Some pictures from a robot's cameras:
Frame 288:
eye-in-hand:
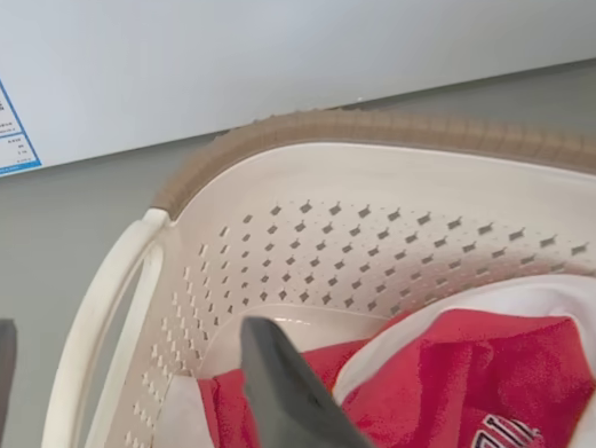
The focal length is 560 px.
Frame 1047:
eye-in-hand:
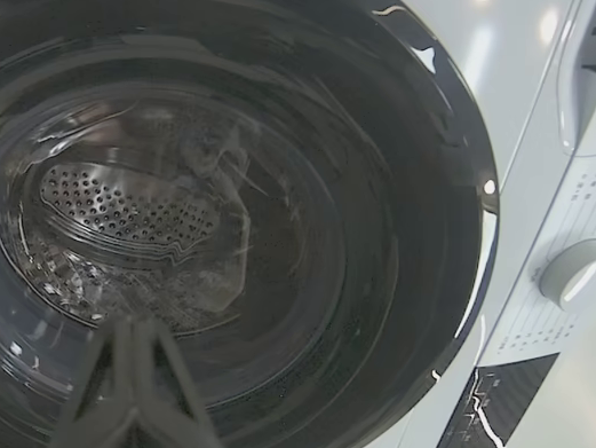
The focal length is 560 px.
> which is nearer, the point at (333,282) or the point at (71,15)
The point at (71,15)
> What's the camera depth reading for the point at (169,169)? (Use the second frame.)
Approximately 0.420 m
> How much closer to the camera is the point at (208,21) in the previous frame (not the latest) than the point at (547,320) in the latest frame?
0.228 m
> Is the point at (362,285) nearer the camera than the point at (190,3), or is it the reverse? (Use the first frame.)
The point at (190,3)
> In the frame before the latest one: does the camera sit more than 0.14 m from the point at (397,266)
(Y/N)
Y
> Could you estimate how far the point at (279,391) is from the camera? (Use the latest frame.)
Approximately 0.489 m
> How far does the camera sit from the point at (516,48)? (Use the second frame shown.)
Approximately 0.373 m
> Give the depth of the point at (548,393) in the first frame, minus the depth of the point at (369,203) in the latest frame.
-0.123 m
